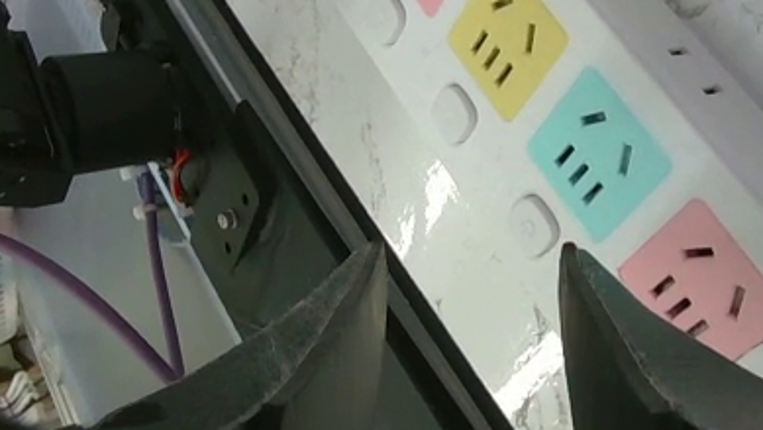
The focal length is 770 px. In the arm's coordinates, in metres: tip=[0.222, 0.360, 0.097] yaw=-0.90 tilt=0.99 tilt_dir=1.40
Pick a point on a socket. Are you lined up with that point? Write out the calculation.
Socket: pixel (691, 273)
Where the gripper would land, going straight down: (635, 213)
Gap right in the picture ≈ 0.016 m
Gap up in the picture ≈ -0.012 m
Picture right, in the arm's axes = (cos(yaw), sin(yaw)) = (cos(-0.90), sin(-0.90)) = (0.622, -0.783)
Picture up, in the arm's axes = (-sin(yaw), cos(yaw)) = (0.783, 0.622)
Move = gap right × picture right + gap up × picture up = 0.016 × (0.622, -0.783) + (-0.012) × (0.783, 0.622) = (0.001, -0.020) m
New position = tip + move = (0.222, 0.360) + (0.001, -0.020) = (0.223, 0.340) m
Length of the move = √(0.001² + (-0.020)²) = 0.02002 m
Lined up (within 0.02 m)? 0.02002 ≥ 0.02, so no
